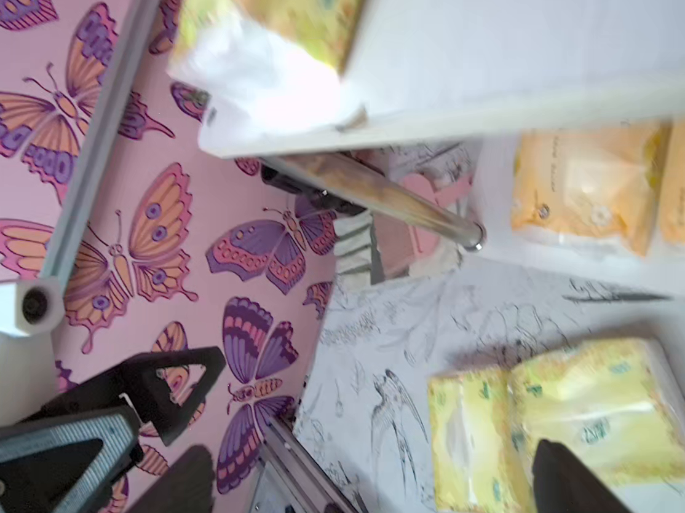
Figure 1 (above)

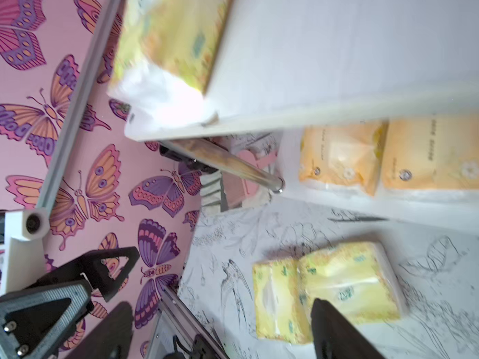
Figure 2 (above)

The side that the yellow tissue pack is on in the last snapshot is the right.
